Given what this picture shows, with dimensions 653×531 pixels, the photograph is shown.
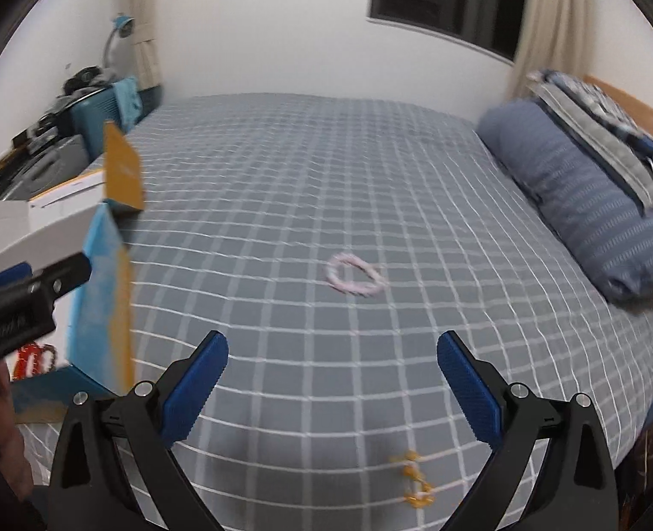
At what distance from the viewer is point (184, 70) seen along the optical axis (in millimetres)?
843

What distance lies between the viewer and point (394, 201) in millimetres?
509

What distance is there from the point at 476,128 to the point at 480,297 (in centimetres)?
96.9

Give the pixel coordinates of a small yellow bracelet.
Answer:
[415, 482]

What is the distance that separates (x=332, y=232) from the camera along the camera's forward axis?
41.5cm

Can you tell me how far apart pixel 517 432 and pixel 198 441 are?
0.255 m

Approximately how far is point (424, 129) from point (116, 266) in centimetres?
98.3

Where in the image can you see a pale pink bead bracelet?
[353,276]

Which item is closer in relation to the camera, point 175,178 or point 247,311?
point 247,311

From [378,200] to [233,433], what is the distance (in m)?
0.457

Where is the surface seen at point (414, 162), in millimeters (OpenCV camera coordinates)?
(246, -288, 672)

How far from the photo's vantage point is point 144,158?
0.622 metres

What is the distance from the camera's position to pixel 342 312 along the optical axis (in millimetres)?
303

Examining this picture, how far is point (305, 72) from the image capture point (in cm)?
90.0

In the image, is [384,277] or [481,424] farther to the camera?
[384,277]

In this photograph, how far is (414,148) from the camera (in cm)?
74.9

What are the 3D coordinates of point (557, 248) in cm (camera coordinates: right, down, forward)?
(53.9, -3.7, 43.8)

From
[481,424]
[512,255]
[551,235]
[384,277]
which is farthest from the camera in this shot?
[551,235]

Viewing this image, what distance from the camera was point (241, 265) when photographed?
347mm

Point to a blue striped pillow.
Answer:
(571, 197)
